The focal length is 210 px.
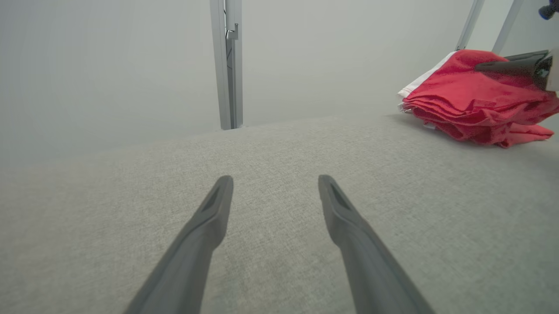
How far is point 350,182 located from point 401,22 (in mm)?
823

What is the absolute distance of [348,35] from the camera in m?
0.665

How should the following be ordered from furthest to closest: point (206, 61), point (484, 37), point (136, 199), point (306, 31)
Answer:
point (484, 37) → point (306, 31) → point (206, 61) → point (136, 199)

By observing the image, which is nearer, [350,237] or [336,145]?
[350,237]

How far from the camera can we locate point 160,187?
175 mm

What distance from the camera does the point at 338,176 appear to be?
20.1 centimetres

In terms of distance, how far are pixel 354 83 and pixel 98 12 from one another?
0.729 m

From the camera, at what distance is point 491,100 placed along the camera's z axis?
0.278 meters

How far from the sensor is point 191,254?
0.061 m

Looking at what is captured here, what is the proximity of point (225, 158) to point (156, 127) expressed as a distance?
1.383 ft

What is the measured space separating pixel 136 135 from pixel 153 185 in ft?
1.448

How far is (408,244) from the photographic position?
13.9 cm

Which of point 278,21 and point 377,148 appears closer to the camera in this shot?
point 377,148

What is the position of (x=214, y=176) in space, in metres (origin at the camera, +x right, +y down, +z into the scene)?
(-0.059, 0.009, 0.192)

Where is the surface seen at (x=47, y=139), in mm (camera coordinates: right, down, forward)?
(-512, -60, 443)

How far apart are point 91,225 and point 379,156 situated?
10.52 inches

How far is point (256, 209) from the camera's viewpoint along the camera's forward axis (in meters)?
0.158

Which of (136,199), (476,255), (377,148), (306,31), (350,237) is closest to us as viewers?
(350,237)

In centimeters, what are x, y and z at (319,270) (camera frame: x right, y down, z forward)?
(2.2, 5.9, 12.0)

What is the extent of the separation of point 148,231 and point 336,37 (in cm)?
72.5

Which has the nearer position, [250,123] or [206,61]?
[206,61]

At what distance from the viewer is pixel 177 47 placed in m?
0.480

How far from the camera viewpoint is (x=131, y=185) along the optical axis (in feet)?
0.583
